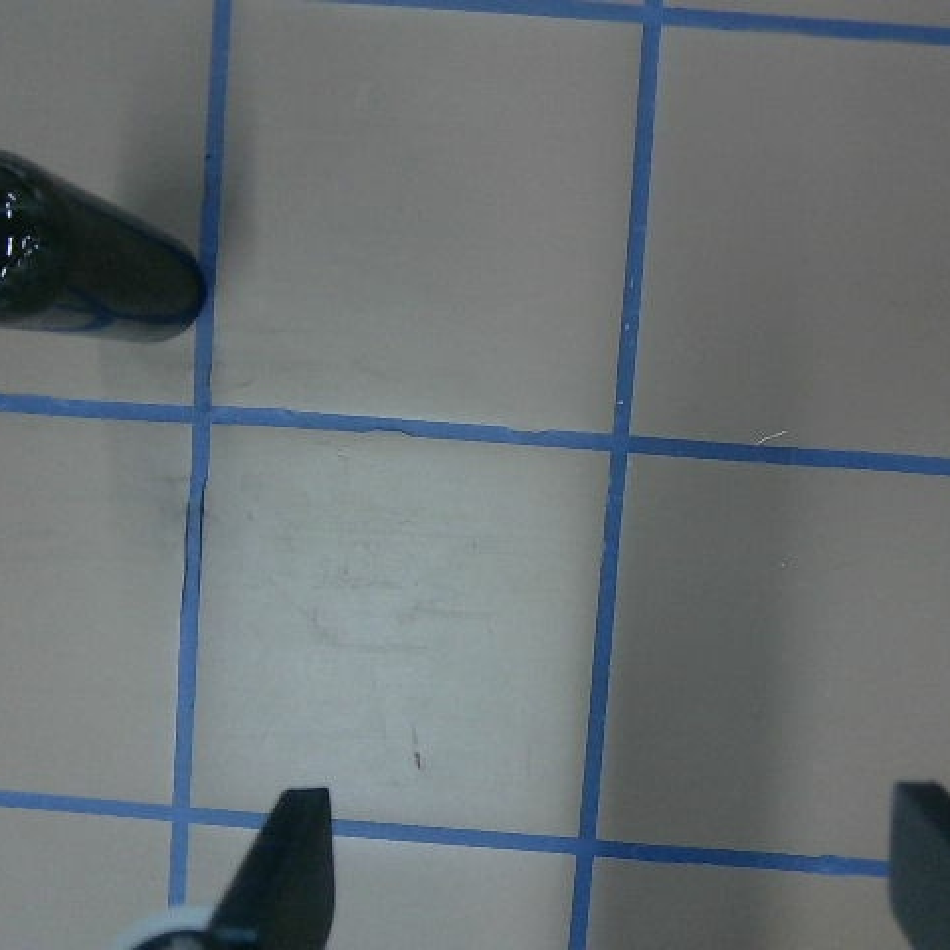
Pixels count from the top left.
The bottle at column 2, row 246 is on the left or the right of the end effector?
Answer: left
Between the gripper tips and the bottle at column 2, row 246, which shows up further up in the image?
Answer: the bottle at column 2, row 246
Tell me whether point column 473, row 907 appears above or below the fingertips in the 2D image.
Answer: below
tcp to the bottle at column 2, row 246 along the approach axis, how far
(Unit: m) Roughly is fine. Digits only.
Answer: 0.20
